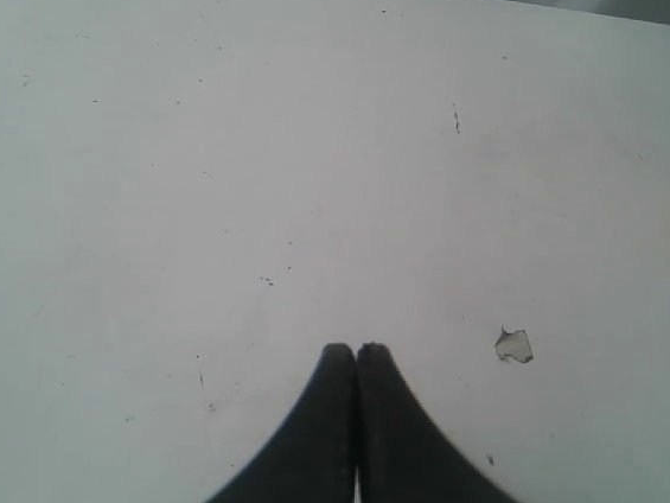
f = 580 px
farther from lens, point (112,8) or point (153,178): Point (112,8).
front-most of point (209,240), point (497,121): Point (209,240).
deeper of point (323,498) and point (512,158): Point (512,158).
point (472,122) camera distance: 43.7 centimeters.
Euclidean point (512,158)–point (497,121): 4.3 centimeters.
spatial distance point (153,178) to point (472,122): 23.4 centimeters.
